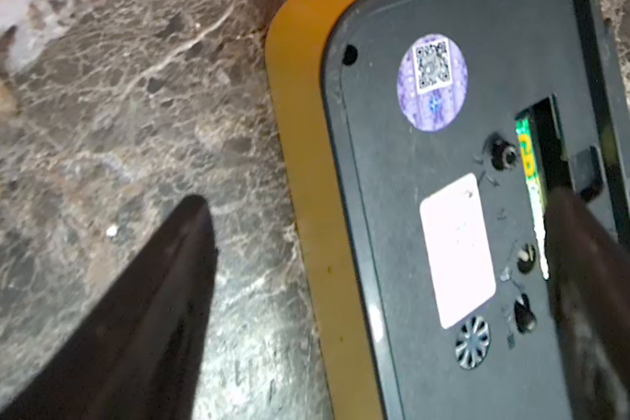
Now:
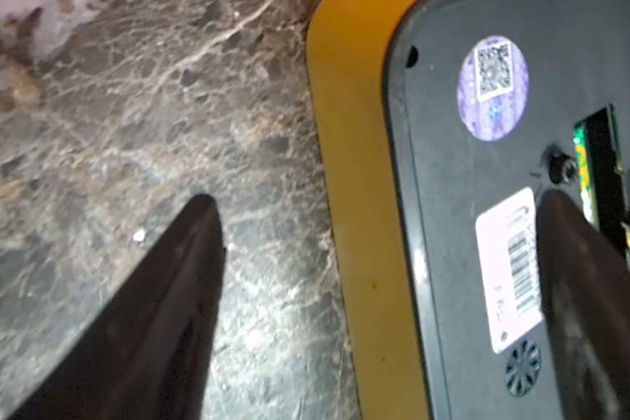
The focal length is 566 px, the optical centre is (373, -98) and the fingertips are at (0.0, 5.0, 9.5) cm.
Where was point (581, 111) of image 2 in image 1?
[522, 102]
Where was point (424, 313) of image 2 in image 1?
[368, 291]
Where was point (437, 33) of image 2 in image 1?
[374, 33]
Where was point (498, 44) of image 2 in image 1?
[436, 42]
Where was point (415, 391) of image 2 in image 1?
[366, 366]
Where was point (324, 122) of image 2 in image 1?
[283, 122]
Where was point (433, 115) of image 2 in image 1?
[373, 108]
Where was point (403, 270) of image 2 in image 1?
[348, 251]
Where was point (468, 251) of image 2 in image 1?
[413, 234]
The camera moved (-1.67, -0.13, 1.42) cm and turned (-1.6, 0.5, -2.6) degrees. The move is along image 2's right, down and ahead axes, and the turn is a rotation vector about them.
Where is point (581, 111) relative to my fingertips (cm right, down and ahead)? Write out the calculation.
Match in image 1: (522, 102)
Lens distortion: small
Corrected for the turn = (522, 102) rotated by (1.6, -0.5, 2.6) degrees = (507, 90)
Disparity in x = 507 - 581 = -74 px
Pixels from centre = 507 - 373 = 134 px
Depth = (focal length · move right - pixels from centre · move ahead) / disparity = (566 · (-1.67) - 134 · 1.42) / (-74) = (-945.22 - 190.28) / (-74) = -1135.5 / (-74) = 15.3 cm
Right of the camera ≈ 5.7 cm
Down from the camera ≈ 5.4 cm
Offset = (right, down, depth) - fingertips = (5.7, 5.4, 15.3) - (0.0, 5.0, 9.5) = (5.7, 0.4, 5.8) cm
Between the fingers? no
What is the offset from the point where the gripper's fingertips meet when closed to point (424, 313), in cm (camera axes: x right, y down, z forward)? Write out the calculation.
Match in image 1: (368, 291)
Lens distortion: small
Corrected for the turn = (368, 291) rotated by (1.6, -0.5, 2.6) degrees = (346, 268)
Disparity in x = 346 - 424 = -78 px
Pixels from centre = 346 - 373 = -27 px
Depth = (focal length · move right - pixels from centre · move ahead) / disparity = (566 · (-1.67) - (-27) · 1.42) / (-78) = (-945.22 - (-38.34)) / (-78) = -906.88 / (-78) = 11.6 cm
Right of the camera ≈ 1.0 cm
Down from the camera ≈ 7.9 cm
Offset = (right, down, depth) - fingertips = (1.0, 7.9, 11.6) - (0.0, 5.0, 9.5) = (1.0, 2.9, 2.1) cm
Between the fingers? no
